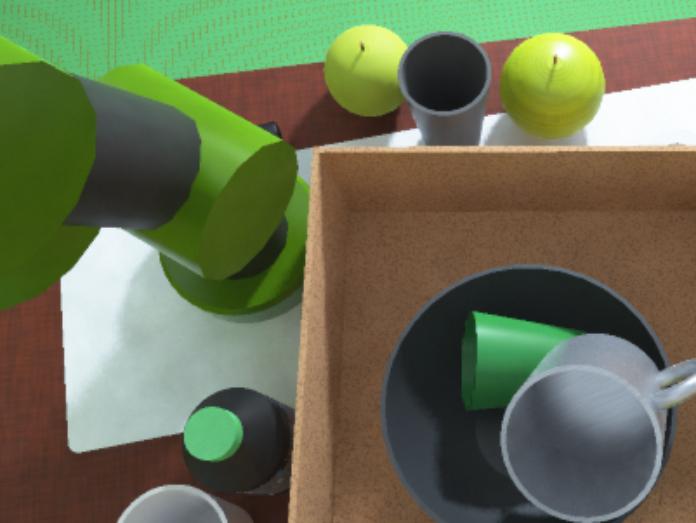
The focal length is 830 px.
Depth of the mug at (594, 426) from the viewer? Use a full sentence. The depth of the mug at (594, 426) is 51.2 cm.
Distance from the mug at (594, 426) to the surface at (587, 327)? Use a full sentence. The Euclidean distance from the surface at (587, 327) to the mug at (594, 426) measures 8.1 cm.
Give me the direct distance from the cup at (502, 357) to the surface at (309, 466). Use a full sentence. Going straight from the cup at (502, 357) to the surface at (309, 466) covers 13.9 cm.
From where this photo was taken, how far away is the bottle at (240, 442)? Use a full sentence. The bottle at (240, 442) appears at a camera distance of 50.6 cm.
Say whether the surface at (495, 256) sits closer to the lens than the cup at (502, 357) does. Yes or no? no
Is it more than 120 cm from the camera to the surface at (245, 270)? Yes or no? no
